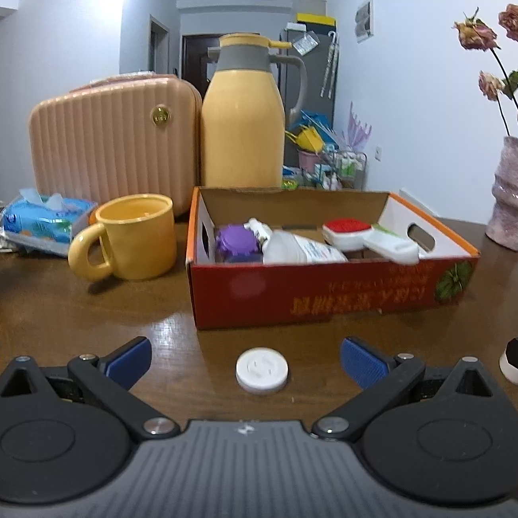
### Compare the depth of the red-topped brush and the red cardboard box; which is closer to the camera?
red cardboard box

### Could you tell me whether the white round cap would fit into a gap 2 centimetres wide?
No

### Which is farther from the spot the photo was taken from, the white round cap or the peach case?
peach case

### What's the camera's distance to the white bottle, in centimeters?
28.8

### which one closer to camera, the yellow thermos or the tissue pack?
tissue pack

